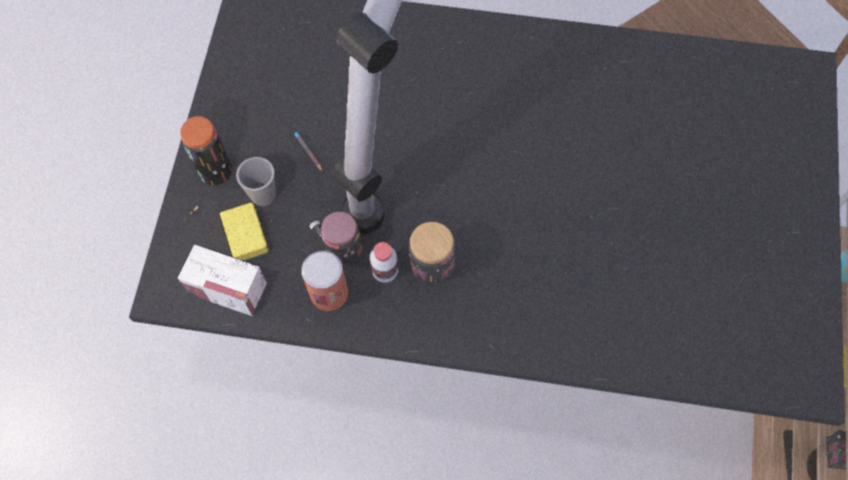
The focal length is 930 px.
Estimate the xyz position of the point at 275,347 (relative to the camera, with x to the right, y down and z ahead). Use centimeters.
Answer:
(-40.2, 29.1, 251.6)

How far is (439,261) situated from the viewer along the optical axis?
1.559m

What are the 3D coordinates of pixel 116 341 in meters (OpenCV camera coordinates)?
(-0.836, 0.276, 2.528)

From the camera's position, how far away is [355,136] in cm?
141.8

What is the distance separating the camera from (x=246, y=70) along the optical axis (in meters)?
1.824

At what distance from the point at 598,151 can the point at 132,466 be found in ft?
4.807

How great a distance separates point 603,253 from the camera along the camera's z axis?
5.450ft

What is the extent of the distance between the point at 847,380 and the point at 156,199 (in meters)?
1.869

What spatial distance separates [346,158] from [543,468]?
1.222 metres

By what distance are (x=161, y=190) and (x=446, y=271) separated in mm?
1375

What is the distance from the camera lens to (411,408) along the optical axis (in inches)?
96.28

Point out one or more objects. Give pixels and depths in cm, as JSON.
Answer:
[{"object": "sponge", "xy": [244, 233], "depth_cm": 164.9}, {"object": "box", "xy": [223, 280], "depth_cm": 156.5}]

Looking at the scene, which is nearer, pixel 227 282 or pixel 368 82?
pixel 368 82

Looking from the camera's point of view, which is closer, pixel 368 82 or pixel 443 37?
pixel 368 82

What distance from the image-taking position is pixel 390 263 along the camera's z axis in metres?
1.583

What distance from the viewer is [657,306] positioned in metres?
1.620

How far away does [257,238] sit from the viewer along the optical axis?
1.645 meters

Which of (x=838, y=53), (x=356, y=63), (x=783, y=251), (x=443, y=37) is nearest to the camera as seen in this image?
(x=356, y=63)
